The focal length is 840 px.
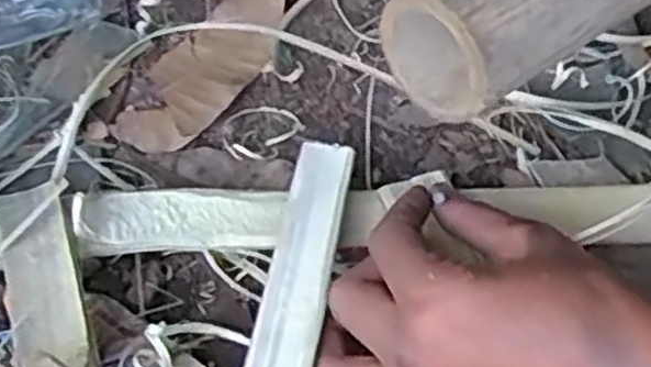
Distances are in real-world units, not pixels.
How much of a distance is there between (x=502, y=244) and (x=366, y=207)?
8.3cm

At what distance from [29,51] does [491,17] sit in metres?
0.280

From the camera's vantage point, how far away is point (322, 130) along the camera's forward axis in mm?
404

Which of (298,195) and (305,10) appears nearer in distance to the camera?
(298,195)

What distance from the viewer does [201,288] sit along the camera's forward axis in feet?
1.214

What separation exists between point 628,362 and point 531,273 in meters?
0.041

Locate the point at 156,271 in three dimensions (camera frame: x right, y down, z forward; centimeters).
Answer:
(-7.4, 3.8, 37.4)

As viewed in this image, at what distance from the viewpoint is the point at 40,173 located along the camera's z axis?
15.73 inches

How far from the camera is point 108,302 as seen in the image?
1.175 ft

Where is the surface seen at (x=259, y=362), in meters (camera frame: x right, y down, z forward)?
(-0.024, 0.065, 0.315)

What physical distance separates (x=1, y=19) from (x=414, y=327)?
277 millimetres

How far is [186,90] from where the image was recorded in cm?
40.5

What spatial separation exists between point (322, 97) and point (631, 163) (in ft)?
0.487

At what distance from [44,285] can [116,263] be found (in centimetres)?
3.8

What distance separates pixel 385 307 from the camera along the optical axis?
0.308 meters

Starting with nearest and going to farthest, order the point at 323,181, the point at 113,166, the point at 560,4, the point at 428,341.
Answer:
the point at 560,4
the point at 428,341
the point at 323,181
the point at 113,166

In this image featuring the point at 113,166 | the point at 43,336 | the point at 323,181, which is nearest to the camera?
the point at 43,336

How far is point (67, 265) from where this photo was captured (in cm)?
34.3

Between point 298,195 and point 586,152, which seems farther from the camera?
point 586,152

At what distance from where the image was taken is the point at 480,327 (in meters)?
0.274

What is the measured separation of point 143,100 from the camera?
1.361ft

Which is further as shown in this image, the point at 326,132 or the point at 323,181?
the point at 326,132

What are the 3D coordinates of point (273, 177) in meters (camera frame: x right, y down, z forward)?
(-0.024, -0.003, 0.389)
